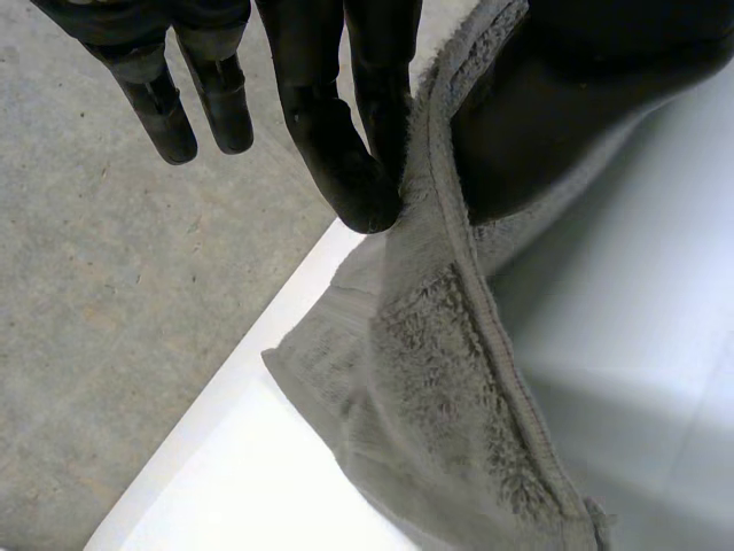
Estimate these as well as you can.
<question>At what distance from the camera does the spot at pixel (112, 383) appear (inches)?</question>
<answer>~21.5 in</answer>
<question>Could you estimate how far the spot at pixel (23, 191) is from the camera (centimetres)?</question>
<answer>~50.2 cm</answer>
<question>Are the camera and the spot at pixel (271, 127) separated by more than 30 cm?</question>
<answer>yes</answer>
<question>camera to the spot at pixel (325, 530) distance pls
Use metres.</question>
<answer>~0.234 m</answer>
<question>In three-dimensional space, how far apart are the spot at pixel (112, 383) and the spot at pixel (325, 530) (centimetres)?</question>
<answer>~42.7 cm</answer>
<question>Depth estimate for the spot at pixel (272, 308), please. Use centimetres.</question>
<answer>~60.3 cm</answer>
